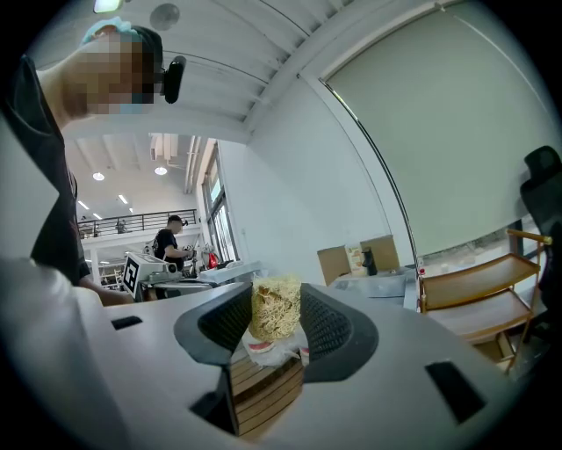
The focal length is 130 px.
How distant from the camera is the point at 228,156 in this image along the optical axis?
96.28 inches

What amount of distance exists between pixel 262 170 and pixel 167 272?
1.600 m

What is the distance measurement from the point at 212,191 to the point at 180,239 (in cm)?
281.9

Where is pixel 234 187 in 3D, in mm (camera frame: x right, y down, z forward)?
(-817, -594, 2316)

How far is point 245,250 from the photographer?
7.125 feet

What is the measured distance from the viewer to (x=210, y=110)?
4.537 ft

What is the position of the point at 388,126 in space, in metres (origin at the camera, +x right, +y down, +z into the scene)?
(0.854, -0.732, 0.722)

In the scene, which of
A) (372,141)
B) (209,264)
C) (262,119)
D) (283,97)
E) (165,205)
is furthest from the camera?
(165,205)

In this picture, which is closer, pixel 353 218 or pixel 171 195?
pixel 353 218

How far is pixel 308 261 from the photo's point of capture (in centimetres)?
120.6

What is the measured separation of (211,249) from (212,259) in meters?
0.483

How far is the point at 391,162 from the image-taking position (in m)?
0.766

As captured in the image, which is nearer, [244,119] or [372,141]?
[372,141]

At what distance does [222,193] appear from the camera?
332.8 centimetres

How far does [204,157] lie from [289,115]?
14.810 feet

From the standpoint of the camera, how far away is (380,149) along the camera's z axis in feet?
2.657

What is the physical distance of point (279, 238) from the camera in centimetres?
149.8

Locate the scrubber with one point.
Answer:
(275, 308)
